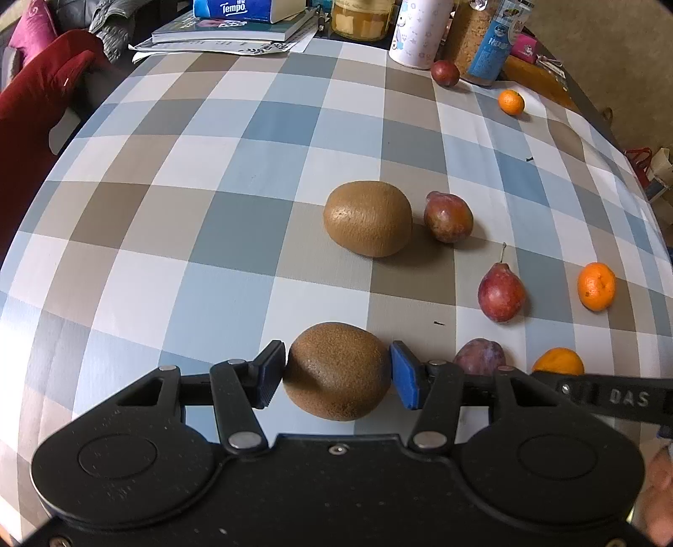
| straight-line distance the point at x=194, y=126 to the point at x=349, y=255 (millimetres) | 204 |
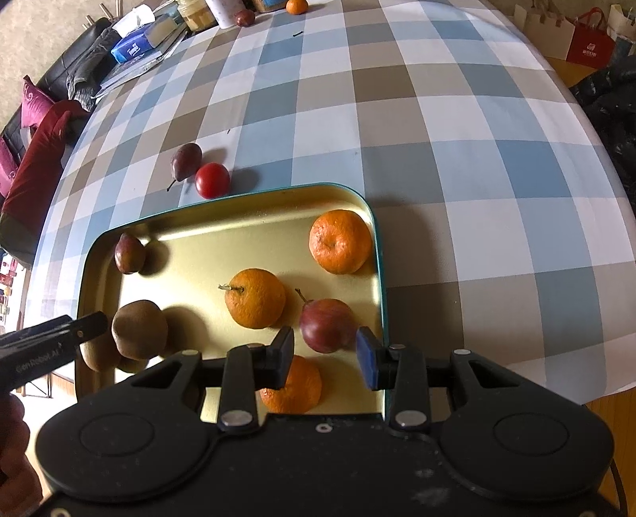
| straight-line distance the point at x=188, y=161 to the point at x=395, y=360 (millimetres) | 278 |
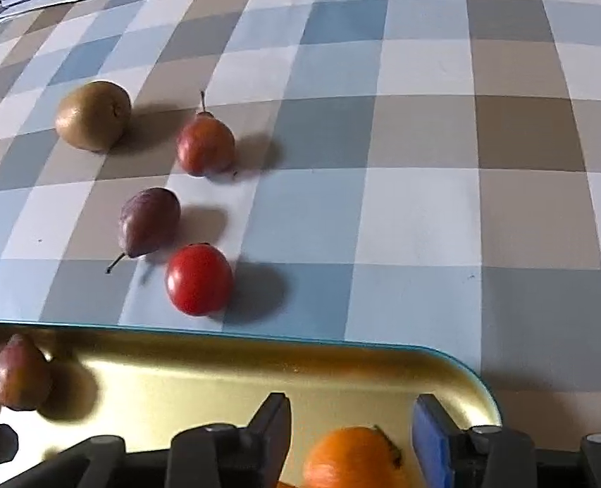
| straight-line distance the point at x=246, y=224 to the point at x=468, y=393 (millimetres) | 157 |
